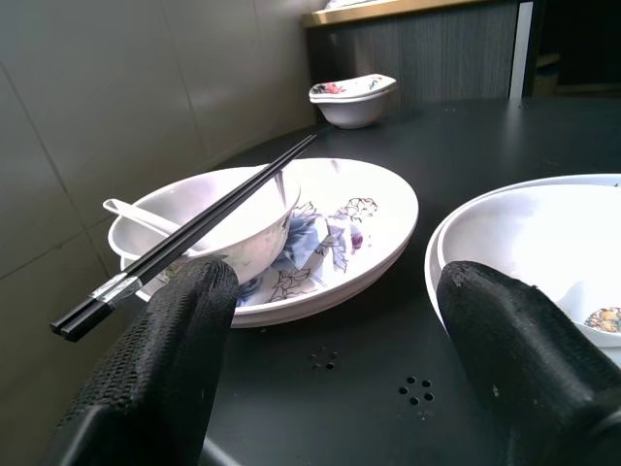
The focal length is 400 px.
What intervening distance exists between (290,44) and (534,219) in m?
0.646

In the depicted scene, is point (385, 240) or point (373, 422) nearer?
point (373, 422)

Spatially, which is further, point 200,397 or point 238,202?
point 238,202

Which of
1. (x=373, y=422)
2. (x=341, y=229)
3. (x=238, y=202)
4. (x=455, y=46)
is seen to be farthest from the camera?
(x=455, y=46)

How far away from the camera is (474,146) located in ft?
1.543

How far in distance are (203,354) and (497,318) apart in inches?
2.22

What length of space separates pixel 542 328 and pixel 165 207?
291mm

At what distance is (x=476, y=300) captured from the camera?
0.276ft

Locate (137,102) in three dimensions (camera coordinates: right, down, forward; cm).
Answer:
(-19.6, -15.3, 44.1)

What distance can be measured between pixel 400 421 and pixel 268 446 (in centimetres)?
6.1

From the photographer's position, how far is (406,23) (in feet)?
2.236

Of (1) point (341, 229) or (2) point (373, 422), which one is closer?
(2) point (373, 422)

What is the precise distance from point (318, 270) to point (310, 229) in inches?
2.33

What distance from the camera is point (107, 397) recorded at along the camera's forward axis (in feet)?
0.186

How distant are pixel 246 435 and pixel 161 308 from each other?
0.455ft

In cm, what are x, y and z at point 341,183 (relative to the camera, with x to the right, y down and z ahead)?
(2.7, -4.9, 36.4)

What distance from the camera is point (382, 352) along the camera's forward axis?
213mm

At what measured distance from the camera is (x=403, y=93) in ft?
2.448

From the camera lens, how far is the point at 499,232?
22.6 centimetres

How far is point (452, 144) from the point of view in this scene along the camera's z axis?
1.605 ft

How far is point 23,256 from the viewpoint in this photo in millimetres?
347

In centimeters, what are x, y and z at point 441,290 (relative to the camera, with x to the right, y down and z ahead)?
(3.4, 1.4, 10.4)

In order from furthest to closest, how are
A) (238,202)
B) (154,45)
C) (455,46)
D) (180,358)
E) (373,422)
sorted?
(455,46)
(154,45)
(238,202)
(373,422)
(180,358)
